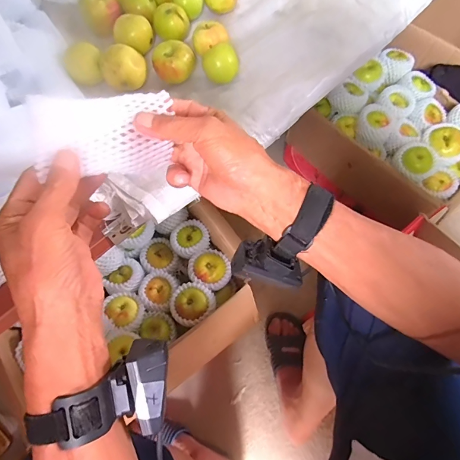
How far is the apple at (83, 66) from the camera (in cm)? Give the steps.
Endpoints: (83, 41), (83, 85)
Actual size ≈ 6.9 cm
Size in pixels = 85 − 41 = 44 px
Focal length ≈ 340 px
Depth = focal length × actual size / size in pixels = 340 × 6.9 / 44 = 53.3 cm
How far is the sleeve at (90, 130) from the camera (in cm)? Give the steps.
Endpoints: (31, 118), (172, 113)
Actual size ≈ 12.8 cm
Size in pixels = √((172 − 31)² + (118 − 113)²) = 141 px
Depth = focal length × actual size / size in pixels = 340 × 12.8 / 141 = 30.9 cm
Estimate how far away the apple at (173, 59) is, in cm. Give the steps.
Endpoints: (151, 61), (196, 61)
Actual size ≈ 7.3 cm
Size in pixels = 196 − 151 = 45 px
Depth = focal length × actual size / size in pixels = 340 × 7.3 / 45 = 55.2 cm
